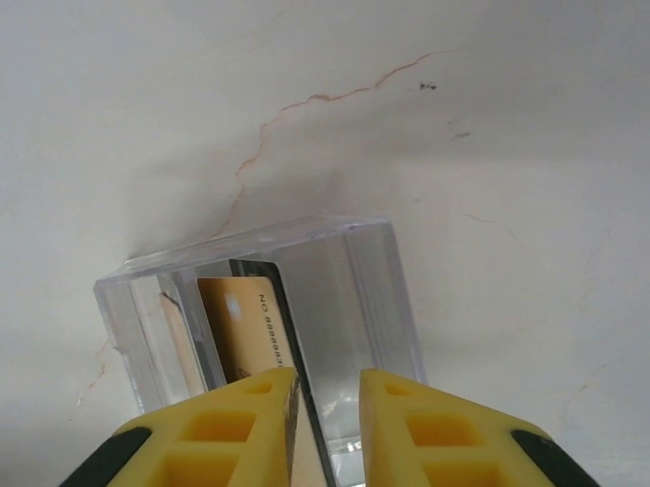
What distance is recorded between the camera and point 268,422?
6.6 centimetres

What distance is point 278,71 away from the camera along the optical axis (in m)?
0.161

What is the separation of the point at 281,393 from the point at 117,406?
0.500ft

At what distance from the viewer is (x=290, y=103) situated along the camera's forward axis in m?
0.163

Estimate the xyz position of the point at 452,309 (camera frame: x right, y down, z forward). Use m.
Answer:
(0.055, 0.028, 0.168)

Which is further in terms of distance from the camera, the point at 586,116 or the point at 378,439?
the point at 586,116

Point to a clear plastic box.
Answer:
(355, 274)

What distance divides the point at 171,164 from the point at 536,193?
0.498 ft

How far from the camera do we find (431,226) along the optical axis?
0.539 ft

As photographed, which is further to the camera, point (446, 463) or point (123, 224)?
point (123, 224)

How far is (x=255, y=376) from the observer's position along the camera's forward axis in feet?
0.274

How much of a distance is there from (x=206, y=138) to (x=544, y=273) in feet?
0.496

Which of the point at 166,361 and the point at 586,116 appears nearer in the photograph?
the point at 586,116

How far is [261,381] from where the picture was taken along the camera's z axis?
82mm

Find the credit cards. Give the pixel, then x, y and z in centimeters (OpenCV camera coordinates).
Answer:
(244, 325), at (-2.6, 2.7, 13.4)

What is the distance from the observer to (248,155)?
167 mm

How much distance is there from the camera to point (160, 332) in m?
0.181

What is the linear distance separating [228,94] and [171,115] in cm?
2.6

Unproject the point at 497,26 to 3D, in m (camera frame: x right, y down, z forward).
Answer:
(0.067, -0.083, 0.152)
